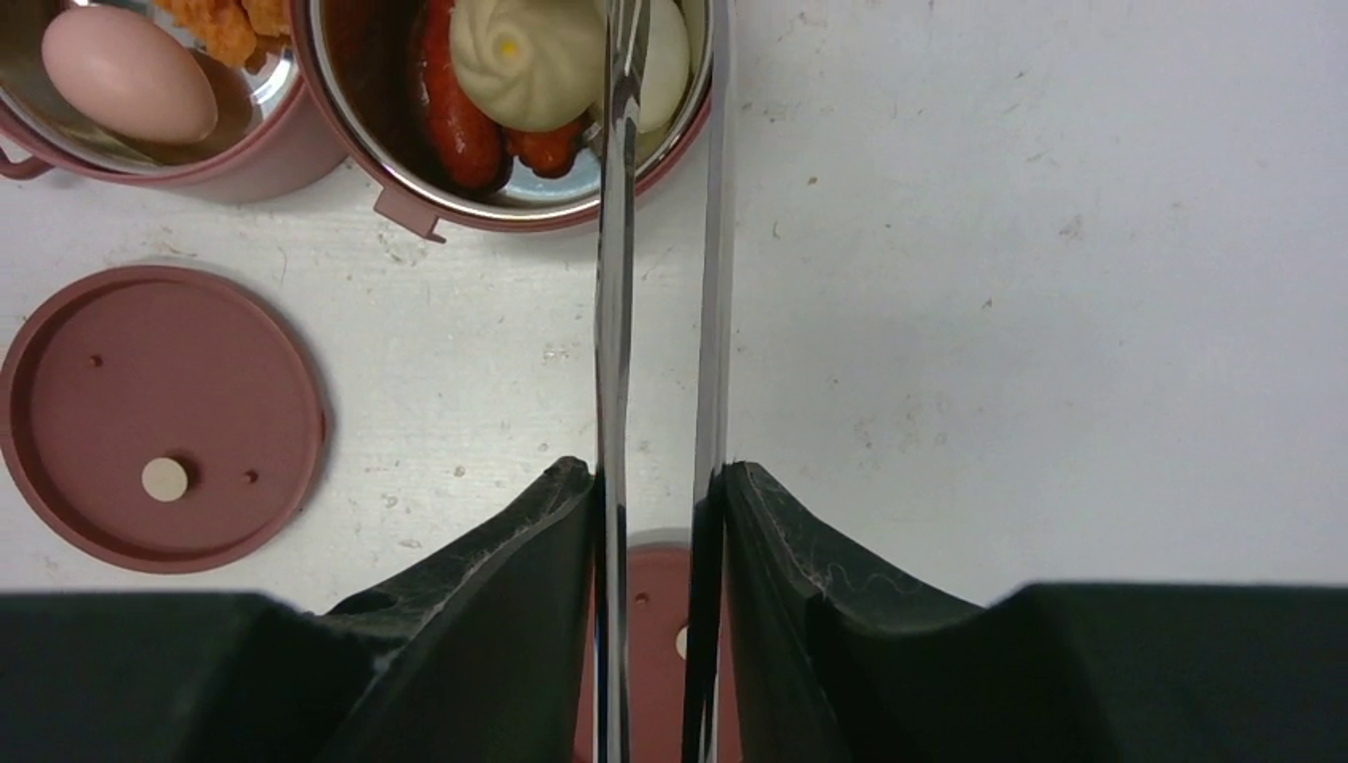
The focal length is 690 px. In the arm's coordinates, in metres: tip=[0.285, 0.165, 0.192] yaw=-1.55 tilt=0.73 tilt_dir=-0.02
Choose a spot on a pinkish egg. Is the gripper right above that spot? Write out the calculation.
Pinkish egg: at (124, 72)
Where the gripper would land: (648, 362)
Error right in the image ≈ -0.205 m
Error up in the image ≈ 0.120 m
Image right, in the arm's axes = (cos(yaw), sin(yaw)) = (cos(-1.55), sin(-1.55)) = (0.021, -1.000)
Image up, in the arm's axes = (-sin(yaw), cos(yaw)) = (1.000, 0.021)
Move = error right × image right + error up × image up = -0.205 × (0.021, -1.000) + 0.120 × (1.000, 0.021) = (0.116, 0.208) m
Target = tip + move = (0.285, 0.165) + (0.116, 0.208) = (0.401, 0.373) m
Length of the move = √(0.116² + 0.208²) = 0.238 m
Lined up (within 0.02 m)? 0.238 ≥ 0.02, so no
